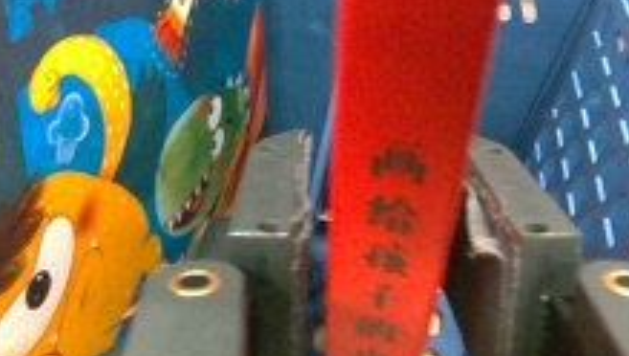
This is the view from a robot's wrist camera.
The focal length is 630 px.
Less than 8 cm from the camera: is that where pixel (53, 314) is? No.
I'm trying to figure out if pixel (188, 305) or pixel (305, 12) is closer to the camera. Which? Pixel (188, 305).
need distance pixel (53, 314) to pixel (150, 271) Approx. 4.8 cm.
Given pixel (33, 354) and pixel (541, 216), return the one farther from the camera. Pixel (33, 354).
Estimate how far from the lens pixel (150, 271) is. Approx. 19.4 cm.
